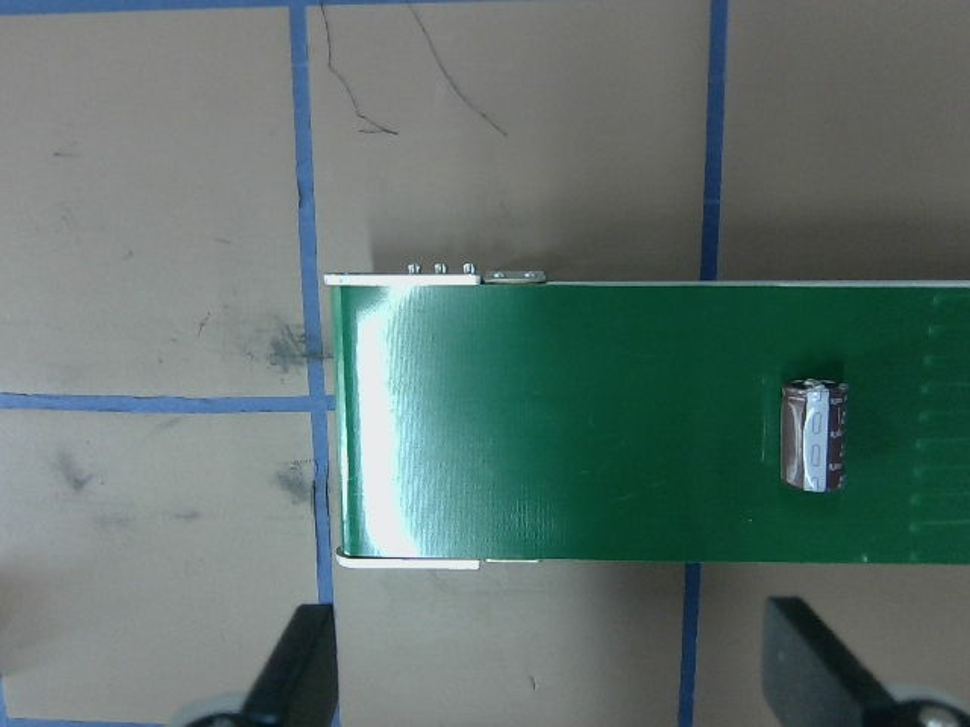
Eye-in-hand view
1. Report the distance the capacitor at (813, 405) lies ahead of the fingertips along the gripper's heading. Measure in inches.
7.4 in
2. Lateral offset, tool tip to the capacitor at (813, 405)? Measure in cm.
right: 14.7 cm
